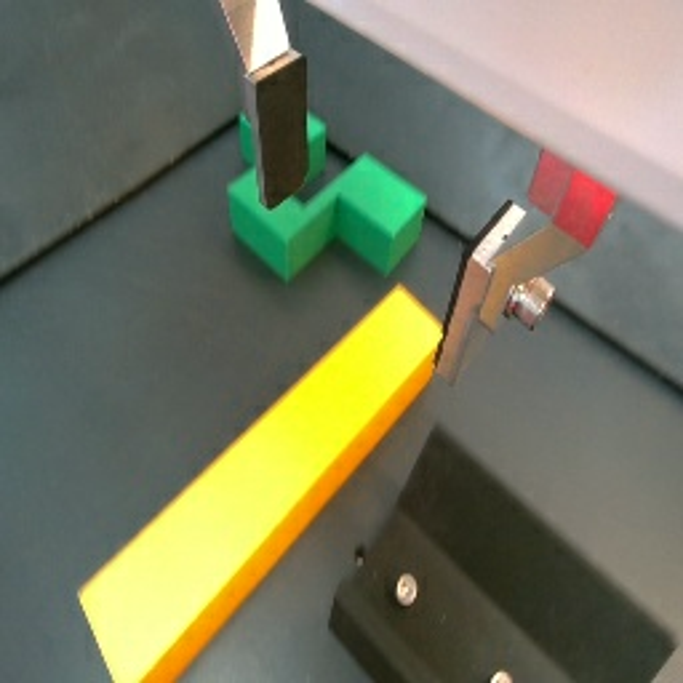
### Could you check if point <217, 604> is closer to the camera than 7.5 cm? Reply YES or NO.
NO

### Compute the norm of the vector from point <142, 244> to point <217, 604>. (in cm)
21.6

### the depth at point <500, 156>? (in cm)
31.6

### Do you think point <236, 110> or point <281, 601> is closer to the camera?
point <281, 601>

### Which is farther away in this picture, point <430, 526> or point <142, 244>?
point <142, 244>

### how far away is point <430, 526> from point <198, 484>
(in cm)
11.7

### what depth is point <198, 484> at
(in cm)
19.2

